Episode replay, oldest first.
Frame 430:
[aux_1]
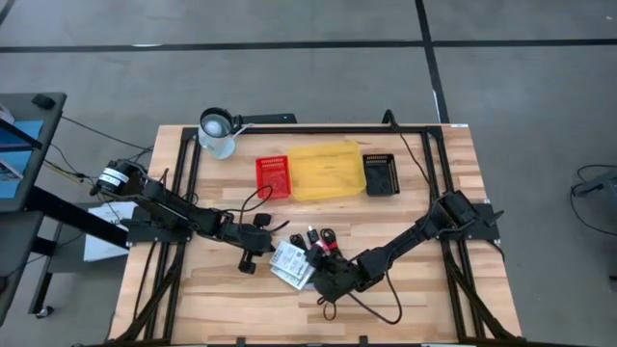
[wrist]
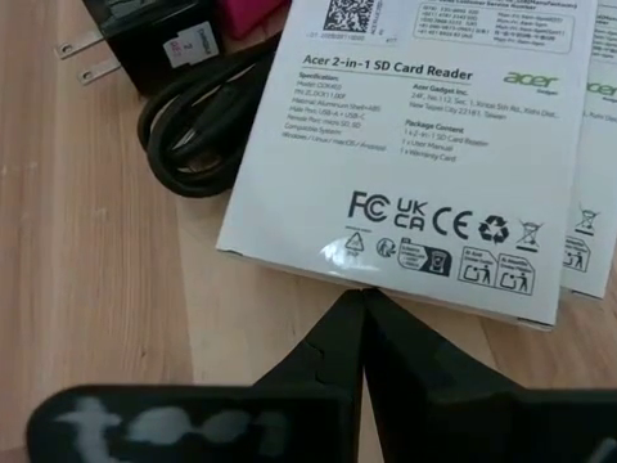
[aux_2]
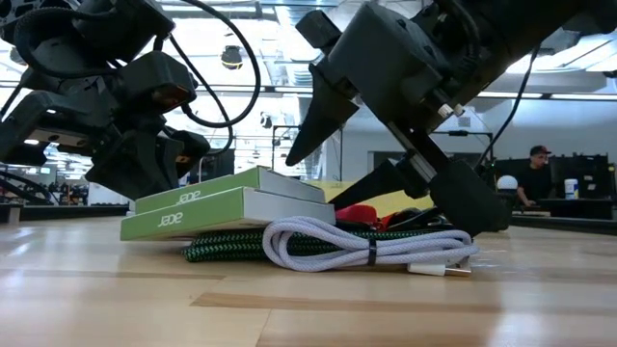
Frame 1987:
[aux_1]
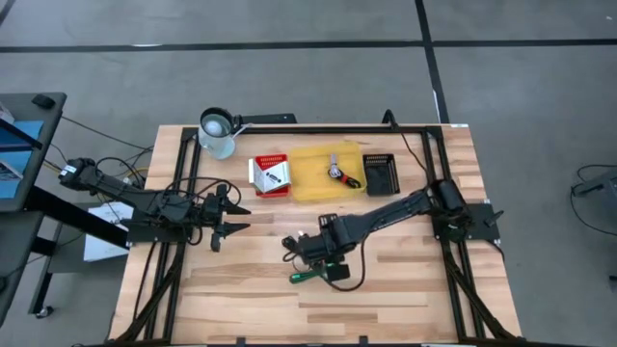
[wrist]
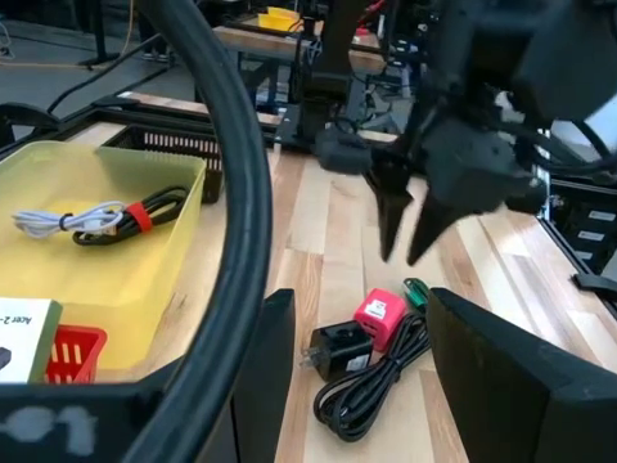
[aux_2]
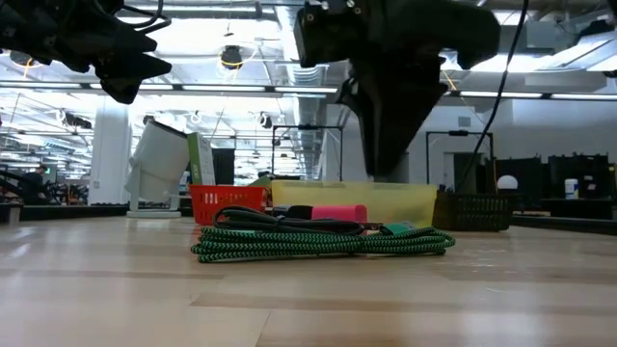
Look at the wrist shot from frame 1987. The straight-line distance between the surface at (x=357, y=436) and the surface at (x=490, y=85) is 9 in.
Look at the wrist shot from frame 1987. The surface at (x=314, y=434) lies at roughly 11 in from the camera.
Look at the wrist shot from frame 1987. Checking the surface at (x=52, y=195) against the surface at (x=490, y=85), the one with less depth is the surface at (x=490, y=85).
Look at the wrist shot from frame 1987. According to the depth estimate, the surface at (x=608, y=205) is 29 in from the camera.
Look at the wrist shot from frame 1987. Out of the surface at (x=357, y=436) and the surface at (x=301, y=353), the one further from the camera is the surface at (x=301, y=353).
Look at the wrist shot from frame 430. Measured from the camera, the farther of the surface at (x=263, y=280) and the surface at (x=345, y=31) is the surface at (x=263, y=280).
